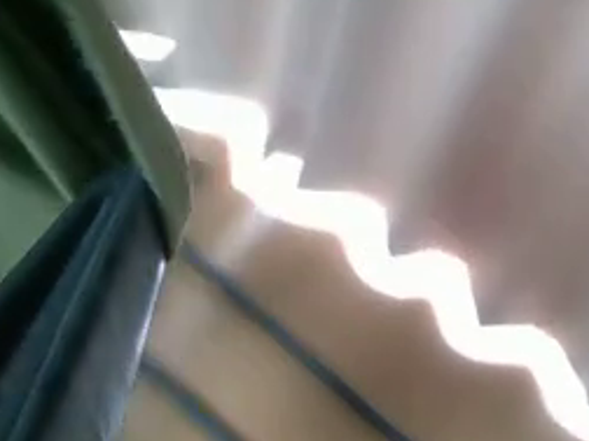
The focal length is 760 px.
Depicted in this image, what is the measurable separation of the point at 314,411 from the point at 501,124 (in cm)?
45.1

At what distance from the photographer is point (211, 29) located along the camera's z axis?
1.123 metres

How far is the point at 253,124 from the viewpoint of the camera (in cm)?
120.4

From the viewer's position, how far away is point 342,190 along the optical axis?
1150 millimetres

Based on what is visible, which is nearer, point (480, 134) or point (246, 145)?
point (480, 134)

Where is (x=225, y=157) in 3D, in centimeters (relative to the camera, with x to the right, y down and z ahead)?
(-10.1, -9.8, 120.4)

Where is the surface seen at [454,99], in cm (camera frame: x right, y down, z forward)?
(19.0, -14.3, 87.1)

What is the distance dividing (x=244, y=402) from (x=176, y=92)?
54.6 cm

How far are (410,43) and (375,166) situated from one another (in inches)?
9.04

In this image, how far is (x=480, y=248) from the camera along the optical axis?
1001 mm

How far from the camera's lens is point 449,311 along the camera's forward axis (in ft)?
3.618

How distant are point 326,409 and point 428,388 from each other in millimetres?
149

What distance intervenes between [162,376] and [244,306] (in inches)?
5.72

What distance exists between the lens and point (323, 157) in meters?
1.132

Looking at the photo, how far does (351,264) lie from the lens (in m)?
1.130

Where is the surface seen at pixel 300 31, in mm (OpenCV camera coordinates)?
(12, -245, 986)

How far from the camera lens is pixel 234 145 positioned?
3.977 feet

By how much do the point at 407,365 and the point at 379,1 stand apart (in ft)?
1.647

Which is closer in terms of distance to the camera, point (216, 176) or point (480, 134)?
point (480, 134)

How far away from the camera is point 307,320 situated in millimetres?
1077
